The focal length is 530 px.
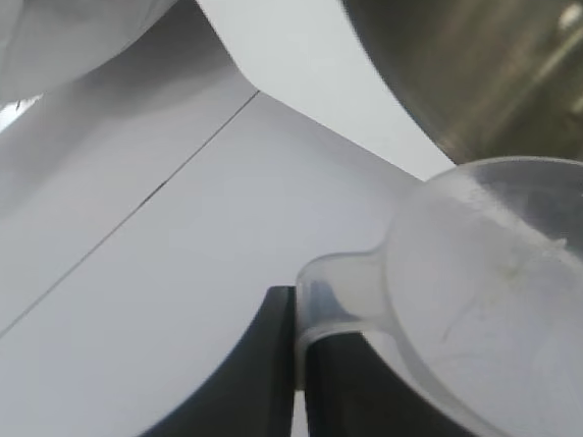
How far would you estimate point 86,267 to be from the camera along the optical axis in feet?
2.381

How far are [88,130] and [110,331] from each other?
1.332ft

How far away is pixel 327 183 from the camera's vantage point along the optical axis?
64.0 cm

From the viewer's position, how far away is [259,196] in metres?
0.670

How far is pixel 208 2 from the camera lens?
21.92 inches

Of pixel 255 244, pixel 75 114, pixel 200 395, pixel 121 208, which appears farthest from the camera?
pixel 75 114

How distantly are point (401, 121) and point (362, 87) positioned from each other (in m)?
0.045

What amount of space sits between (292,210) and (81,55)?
42.1cm

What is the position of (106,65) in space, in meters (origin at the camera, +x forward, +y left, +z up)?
(0.980, 0.342, 0.283)

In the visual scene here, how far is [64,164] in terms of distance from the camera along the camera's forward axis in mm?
886

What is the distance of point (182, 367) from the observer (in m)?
0.579

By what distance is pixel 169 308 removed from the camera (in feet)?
2.070

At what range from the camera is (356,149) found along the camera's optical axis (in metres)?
0.647

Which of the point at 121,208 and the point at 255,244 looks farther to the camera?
the point at 121,208

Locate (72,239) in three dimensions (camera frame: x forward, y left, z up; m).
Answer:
(0.774, 0.315, -0.030)

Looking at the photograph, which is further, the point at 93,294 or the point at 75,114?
the point at 75,114

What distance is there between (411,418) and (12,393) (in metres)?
0.711

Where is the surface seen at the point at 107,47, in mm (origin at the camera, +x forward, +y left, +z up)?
(818, 284, 265)

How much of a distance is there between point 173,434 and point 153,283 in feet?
2.024

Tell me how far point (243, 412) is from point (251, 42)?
0.536 m

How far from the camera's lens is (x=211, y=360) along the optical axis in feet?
1.863

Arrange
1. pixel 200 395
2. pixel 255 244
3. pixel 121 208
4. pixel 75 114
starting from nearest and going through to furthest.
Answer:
pixel 200 395
pixel 255 244
pixel 121 208
pixel 75 114

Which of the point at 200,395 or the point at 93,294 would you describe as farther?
the point at 93,294
